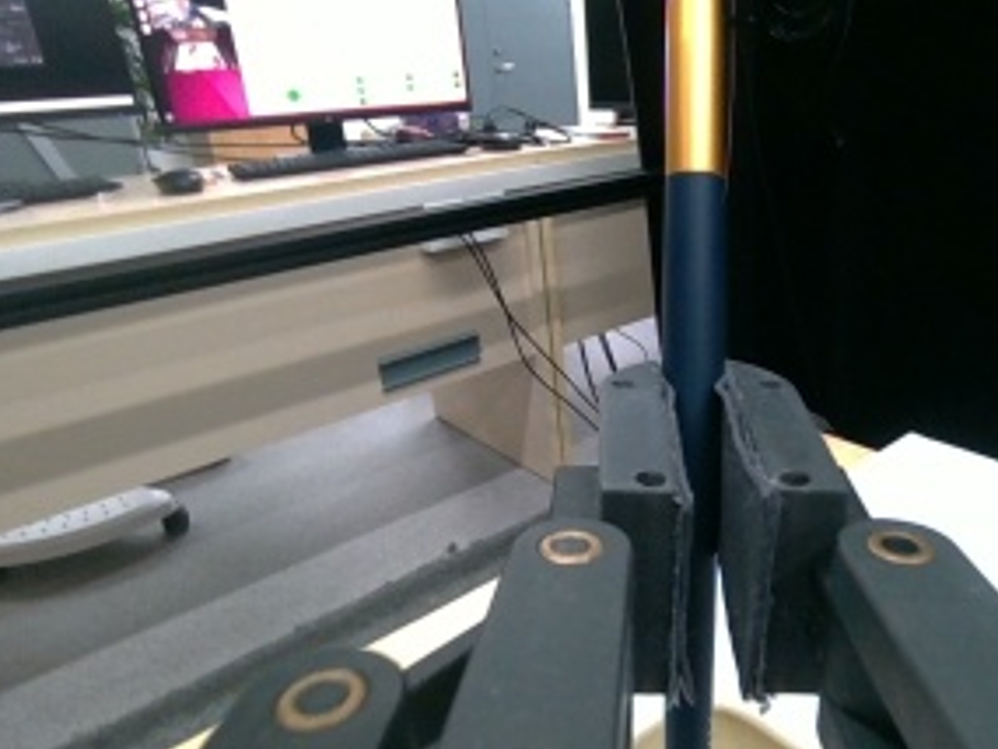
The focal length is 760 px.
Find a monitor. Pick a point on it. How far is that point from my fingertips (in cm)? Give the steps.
Where the fingertips would meet: at (678, 435), depth: about 11.4 cm
Monitor: at (299, 43), depth: about 144.6 cm
Ahead = object depth - fingertip depth = 144.6 - 11.4 = 133.2 cm
Right of the fingertips: about -61.3 cm
Down from the fingertips: about -66.2 cm
Total distance = sqrt(ahead^2 + right^2 + down^2) = sqrt(133.2^2 + (-61.3)^2 + (-66.2)^2) = 160.9 cm
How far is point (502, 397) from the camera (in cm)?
178.6
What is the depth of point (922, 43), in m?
1.020
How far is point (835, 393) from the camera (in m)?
1.325
